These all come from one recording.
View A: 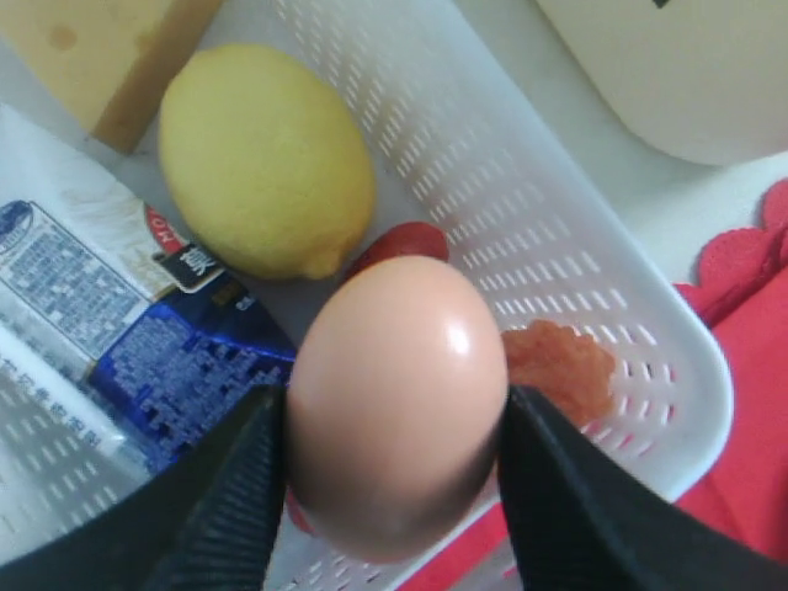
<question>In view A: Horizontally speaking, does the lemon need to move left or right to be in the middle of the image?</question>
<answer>Right</answer>
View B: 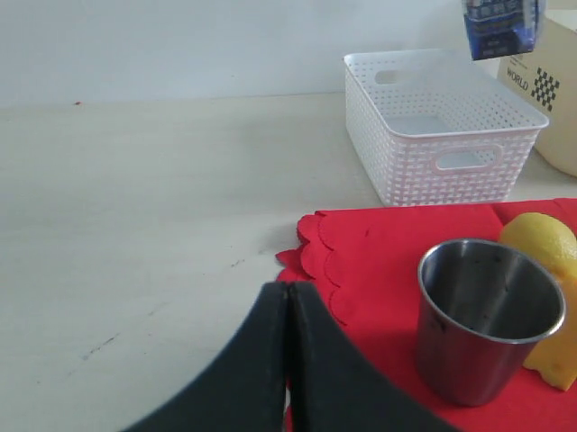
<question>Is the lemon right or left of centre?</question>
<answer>Right</answer>
